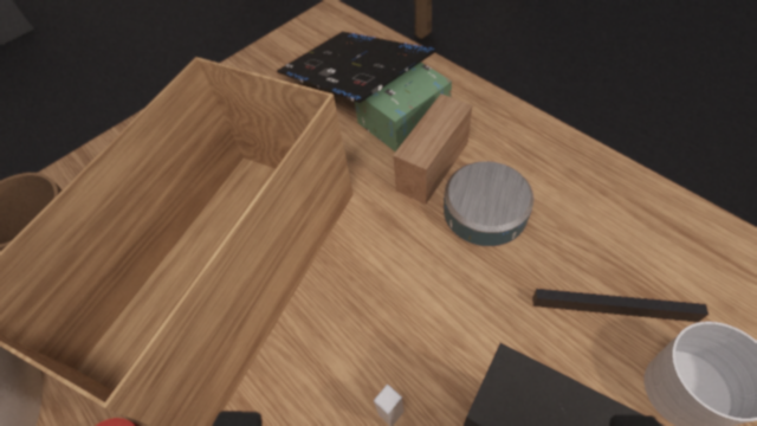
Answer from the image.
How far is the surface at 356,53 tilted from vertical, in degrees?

71°

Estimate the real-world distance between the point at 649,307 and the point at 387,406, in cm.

23.6 centimeters

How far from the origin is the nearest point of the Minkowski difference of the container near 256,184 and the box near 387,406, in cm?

11.9 centimeters

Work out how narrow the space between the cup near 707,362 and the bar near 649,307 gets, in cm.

2.8 centimeters

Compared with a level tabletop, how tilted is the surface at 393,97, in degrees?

0°

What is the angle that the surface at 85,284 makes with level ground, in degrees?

90°

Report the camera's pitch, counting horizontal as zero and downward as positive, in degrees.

56°

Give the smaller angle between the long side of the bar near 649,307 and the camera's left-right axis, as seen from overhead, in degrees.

8°

